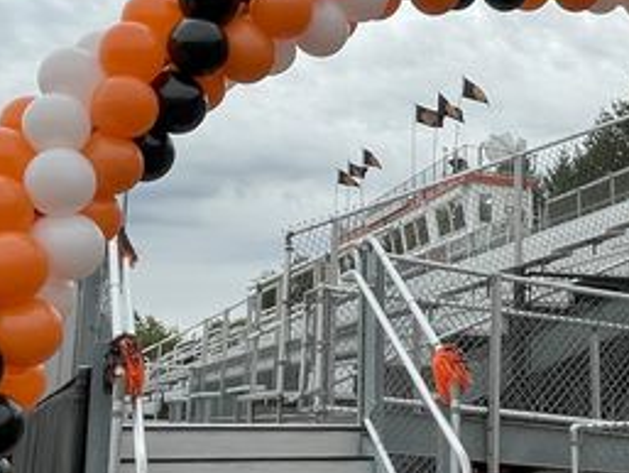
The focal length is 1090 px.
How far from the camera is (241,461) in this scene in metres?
6.27

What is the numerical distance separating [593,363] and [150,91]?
4.96 metres

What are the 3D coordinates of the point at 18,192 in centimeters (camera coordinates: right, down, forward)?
(-94, -14, 367)

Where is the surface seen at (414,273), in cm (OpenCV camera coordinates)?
(80, 29, 858)

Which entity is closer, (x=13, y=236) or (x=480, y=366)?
(x=13, y=236)

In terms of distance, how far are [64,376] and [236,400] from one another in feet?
8.76

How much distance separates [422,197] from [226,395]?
292 cm

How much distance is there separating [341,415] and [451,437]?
239cm

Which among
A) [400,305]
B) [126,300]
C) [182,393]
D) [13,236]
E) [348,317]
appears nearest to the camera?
[13,236]

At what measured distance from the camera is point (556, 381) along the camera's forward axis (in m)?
7.88

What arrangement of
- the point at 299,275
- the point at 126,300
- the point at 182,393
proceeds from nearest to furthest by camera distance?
the point at 126,300, the point at 299,275, the point at 182,393

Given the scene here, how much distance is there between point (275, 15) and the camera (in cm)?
397

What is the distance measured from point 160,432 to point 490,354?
2.34 meters

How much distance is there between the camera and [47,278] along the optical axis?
369cm

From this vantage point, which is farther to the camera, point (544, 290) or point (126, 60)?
point (544, 290)

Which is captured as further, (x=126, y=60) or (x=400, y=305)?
(x=400, y=305)

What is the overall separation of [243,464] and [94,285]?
130cm

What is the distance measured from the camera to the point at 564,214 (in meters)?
11.1

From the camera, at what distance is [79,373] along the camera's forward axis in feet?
18.2

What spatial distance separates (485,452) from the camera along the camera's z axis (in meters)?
7.38

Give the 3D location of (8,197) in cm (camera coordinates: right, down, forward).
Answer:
(-95, -13, 362)

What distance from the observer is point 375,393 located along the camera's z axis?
21.8 feet

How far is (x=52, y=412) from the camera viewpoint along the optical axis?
7067 millimetres
